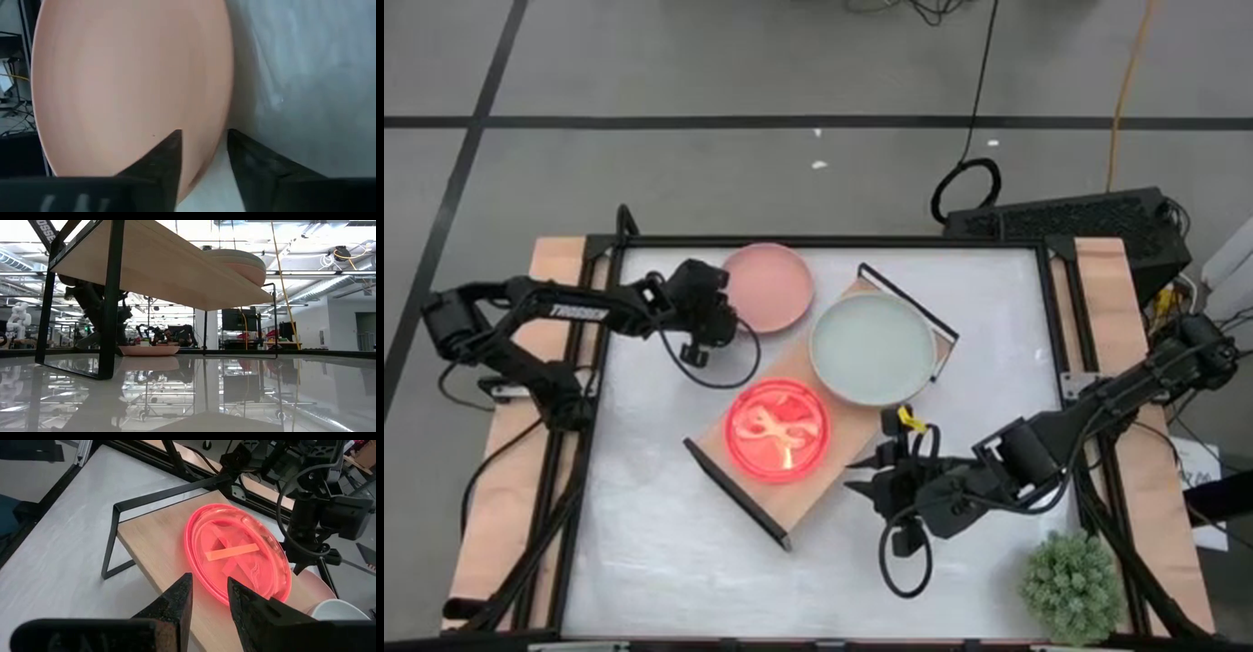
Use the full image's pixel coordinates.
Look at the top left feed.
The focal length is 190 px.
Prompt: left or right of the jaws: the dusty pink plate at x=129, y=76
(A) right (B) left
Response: B

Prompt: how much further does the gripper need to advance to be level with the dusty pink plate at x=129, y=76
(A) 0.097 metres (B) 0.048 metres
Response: B

